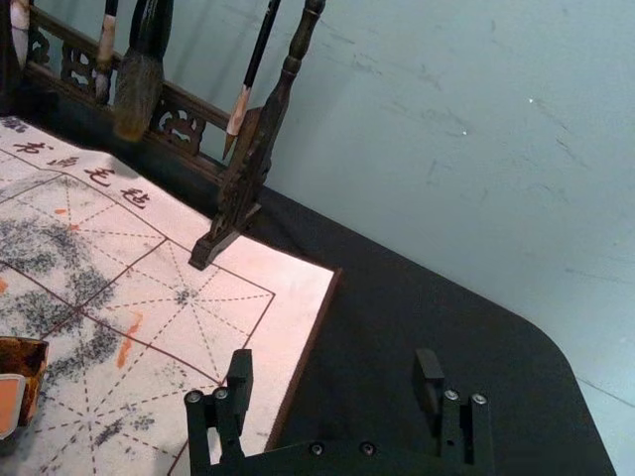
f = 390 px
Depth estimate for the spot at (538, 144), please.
about 0.377 m
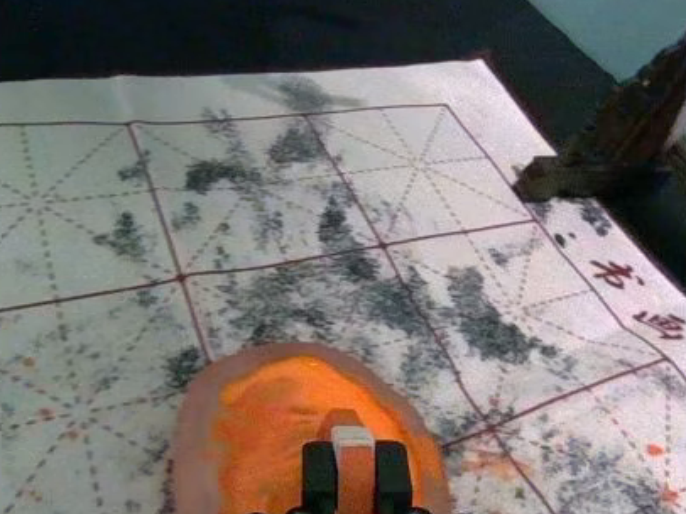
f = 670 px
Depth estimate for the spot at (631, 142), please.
about 0.357 m
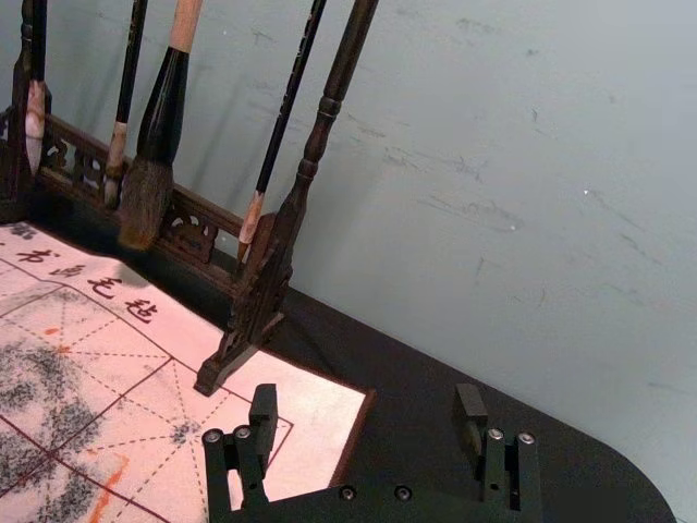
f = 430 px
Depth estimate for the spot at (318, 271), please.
about 0.438 m
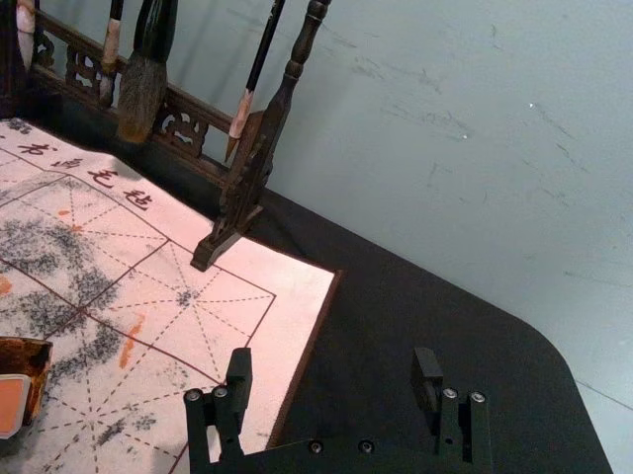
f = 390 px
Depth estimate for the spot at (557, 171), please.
about 0.383 m
